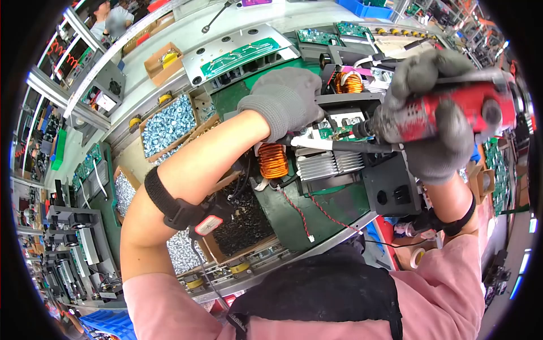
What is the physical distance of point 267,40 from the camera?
36.5 centimetres

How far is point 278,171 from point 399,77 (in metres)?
0.232

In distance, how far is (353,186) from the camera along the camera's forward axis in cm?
36.3

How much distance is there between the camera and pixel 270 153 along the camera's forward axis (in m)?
0.281

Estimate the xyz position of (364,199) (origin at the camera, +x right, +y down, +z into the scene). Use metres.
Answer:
(0.200, 0.060, 0.359)

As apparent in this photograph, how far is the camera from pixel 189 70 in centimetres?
35.0

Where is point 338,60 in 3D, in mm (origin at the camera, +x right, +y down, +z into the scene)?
(114, -206, 256)

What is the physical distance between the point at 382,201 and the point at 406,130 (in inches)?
9.62

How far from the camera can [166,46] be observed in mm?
436

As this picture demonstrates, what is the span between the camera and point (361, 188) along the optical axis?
36.2 centimetres

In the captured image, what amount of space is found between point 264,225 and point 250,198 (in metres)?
0.079

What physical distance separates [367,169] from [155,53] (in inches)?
32.62

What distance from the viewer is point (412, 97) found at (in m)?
0.093

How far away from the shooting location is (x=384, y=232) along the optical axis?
32.87 inches

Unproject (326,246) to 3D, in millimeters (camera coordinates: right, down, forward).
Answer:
(108, 157, 343)

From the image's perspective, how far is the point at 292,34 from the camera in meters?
0.454

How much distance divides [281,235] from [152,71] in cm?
67.1
